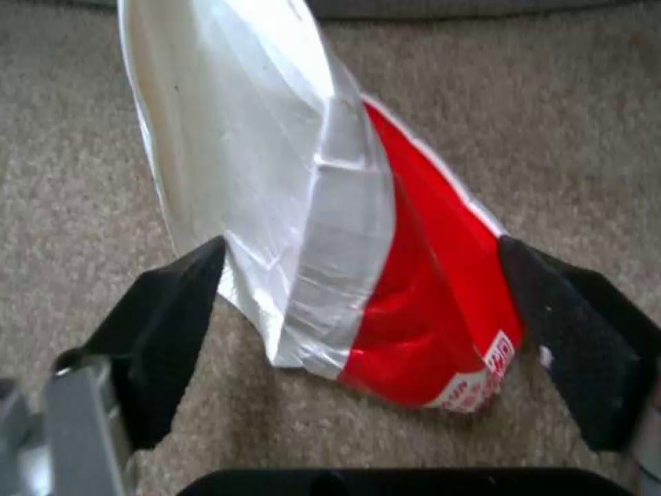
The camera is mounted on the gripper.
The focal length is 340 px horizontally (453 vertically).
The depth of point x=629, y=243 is 12 centimeters.
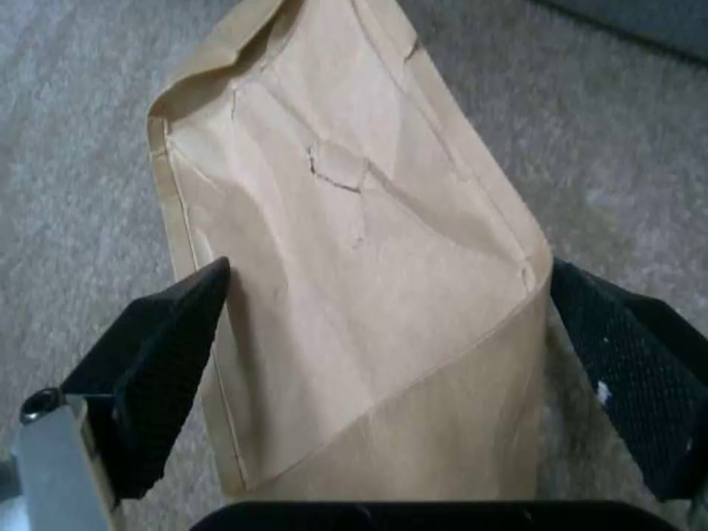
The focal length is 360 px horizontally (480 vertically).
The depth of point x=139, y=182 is 20 centimeters.
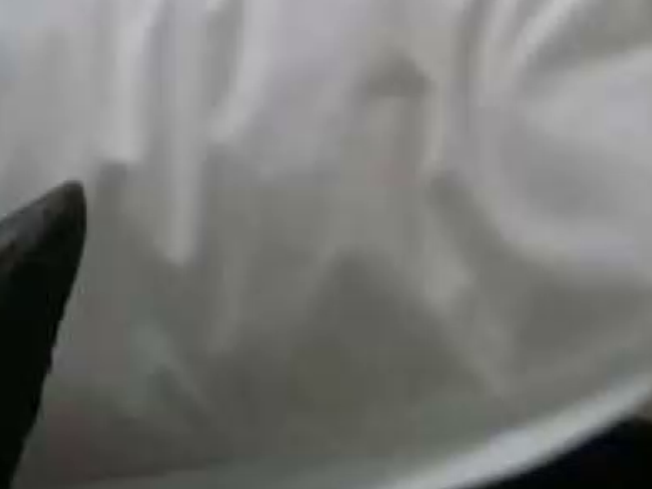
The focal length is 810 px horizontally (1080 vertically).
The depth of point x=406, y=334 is 39 centimeters.
